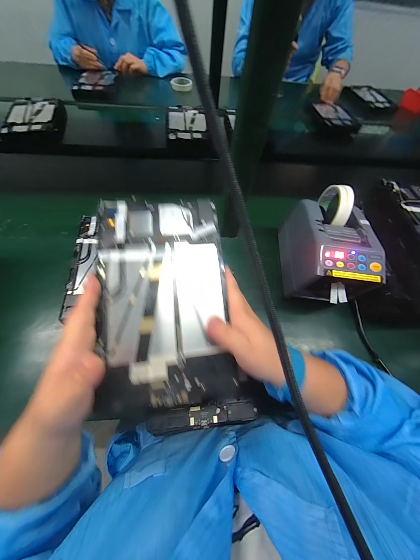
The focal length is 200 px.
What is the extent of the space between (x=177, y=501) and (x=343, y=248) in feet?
1.182

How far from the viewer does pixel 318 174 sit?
1.000 m

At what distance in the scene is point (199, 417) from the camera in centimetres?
25.9

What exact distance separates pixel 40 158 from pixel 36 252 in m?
0.262

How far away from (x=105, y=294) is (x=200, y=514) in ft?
0.702

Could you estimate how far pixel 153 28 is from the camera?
88.8 centimetres

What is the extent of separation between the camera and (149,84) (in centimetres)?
93.8

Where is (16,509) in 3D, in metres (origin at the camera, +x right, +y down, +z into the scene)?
(-0.160, 0.190, 0.162)

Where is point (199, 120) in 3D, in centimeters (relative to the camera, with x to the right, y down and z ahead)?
(-4.0, -59.3, 72.9)

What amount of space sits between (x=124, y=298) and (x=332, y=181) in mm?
1153

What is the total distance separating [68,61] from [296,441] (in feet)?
4.979

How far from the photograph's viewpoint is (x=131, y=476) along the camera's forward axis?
0.203 meters

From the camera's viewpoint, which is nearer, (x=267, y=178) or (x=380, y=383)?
(x=380, y=383)

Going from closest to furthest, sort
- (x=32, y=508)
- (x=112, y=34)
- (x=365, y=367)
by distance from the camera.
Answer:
(x=32, y=508), (x=365, y=367), (x=112, y=34)

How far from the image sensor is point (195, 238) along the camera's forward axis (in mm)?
251

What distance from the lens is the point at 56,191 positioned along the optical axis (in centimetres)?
58.7

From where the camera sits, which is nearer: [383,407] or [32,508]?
[32,508]

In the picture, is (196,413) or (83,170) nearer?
(196,413)

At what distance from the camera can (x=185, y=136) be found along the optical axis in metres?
0.658

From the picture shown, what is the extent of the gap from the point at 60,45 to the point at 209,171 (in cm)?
92.2

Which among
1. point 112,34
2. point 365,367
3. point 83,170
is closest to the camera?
point 365,367

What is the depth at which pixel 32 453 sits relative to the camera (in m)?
0.163

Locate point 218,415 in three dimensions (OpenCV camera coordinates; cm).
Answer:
(1.2, 18.1, 26.3)
